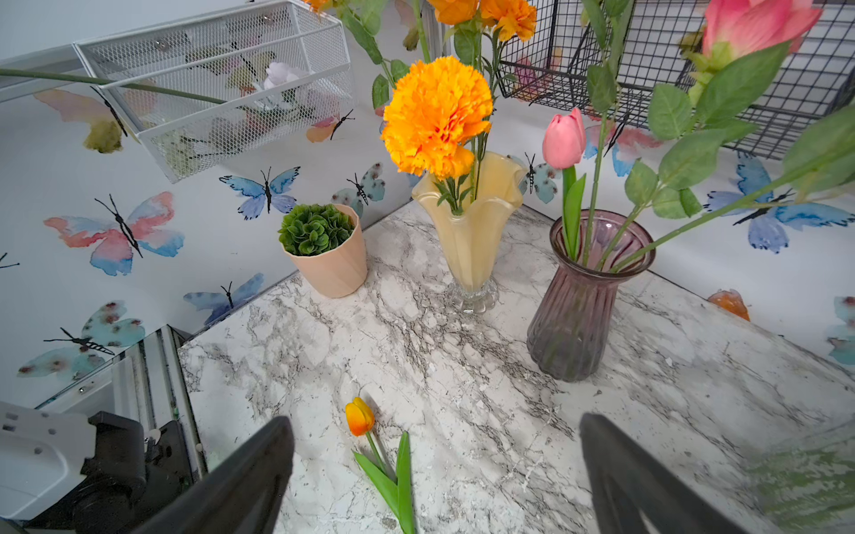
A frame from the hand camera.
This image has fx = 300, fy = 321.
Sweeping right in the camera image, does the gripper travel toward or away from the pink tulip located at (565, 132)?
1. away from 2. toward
2
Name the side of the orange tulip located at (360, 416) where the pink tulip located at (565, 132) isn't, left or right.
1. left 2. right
1
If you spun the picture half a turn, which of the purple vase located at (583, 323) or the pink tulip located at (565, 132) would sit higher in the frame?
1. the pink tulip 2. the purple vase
2
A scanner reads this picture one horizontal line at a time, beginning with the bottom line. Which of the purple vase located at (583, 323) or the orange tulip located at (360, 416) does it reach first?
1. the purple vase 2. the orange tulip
2
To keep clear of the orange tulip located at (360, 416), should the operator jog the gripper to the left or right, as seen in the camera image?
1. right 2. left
1
